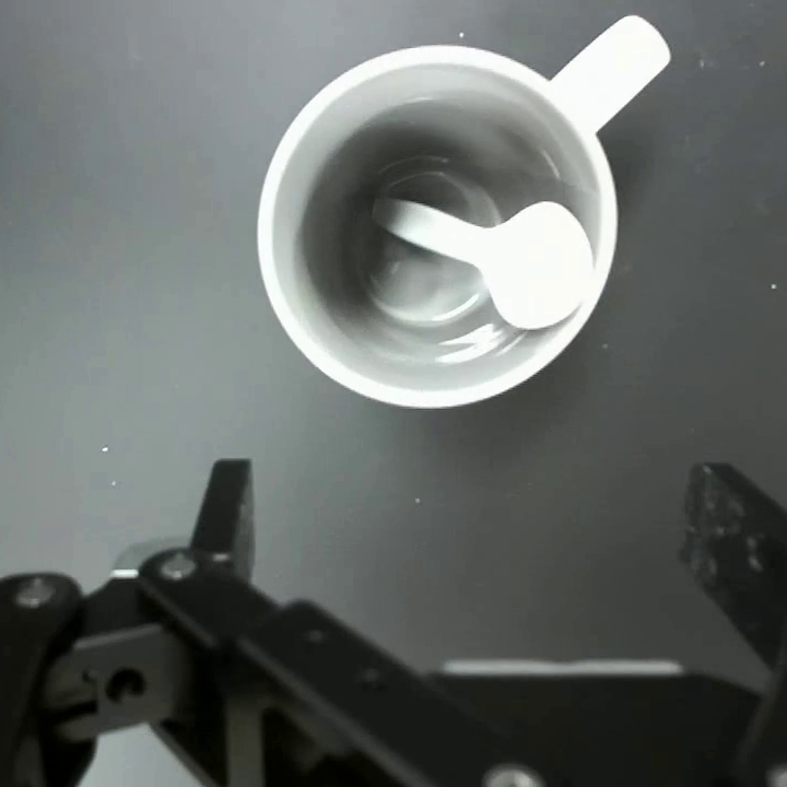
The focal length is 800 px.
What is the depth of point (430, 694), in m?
0.082
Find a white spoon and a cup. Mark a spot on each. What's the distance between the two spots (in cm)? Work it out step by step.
White spoon: pixel (529, 253), depth ≈ 20.3 cm
Cup: pixel (442, 127), depth ≈ 23.9 cm
Gap across the image ≈ 4.7 cm
Depth gap = 23.9 − 20.3 = 3.6 cm
Straight-line distance = √(gap across the image² + depth gap²) = √(4.7² + 3.6²) = 5.9 cm
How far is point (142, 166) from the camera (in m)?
0.327
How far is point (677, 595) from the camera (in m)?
0.328
